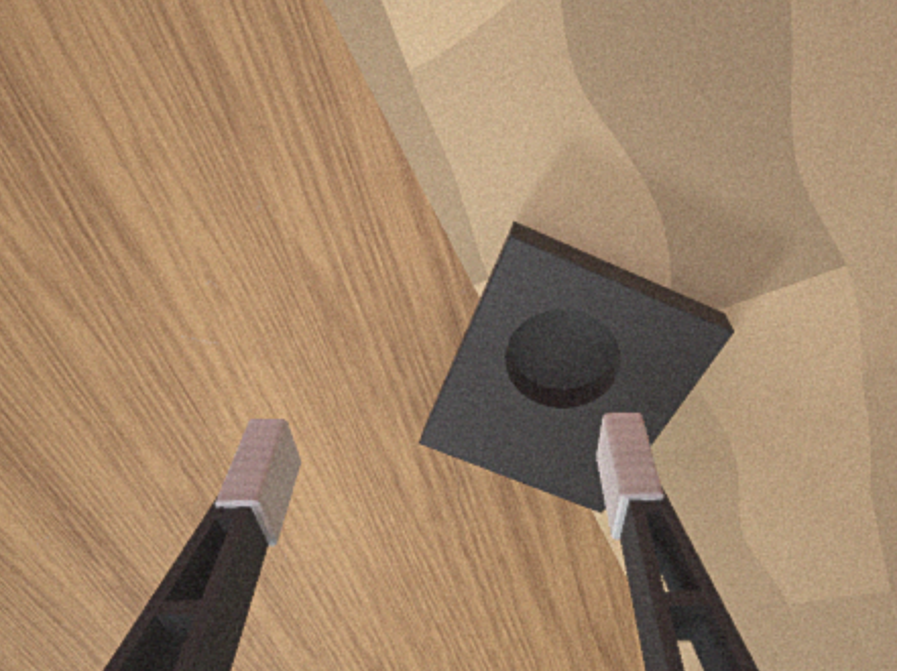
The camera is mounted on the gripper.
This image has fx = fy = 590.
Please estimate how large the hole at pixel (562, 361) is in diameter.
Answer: approximately 3 centimeters
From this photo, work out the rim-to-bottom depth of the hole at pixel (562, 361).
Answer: approximately 1 centimeter
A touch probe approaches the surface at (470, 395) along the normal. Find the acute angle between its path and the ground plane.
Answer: approximately 90°
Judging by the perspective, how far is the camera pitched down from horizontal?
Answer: approximately 60°
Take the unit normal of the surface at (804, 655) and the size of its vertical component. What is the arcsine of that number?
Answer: approximately 90°
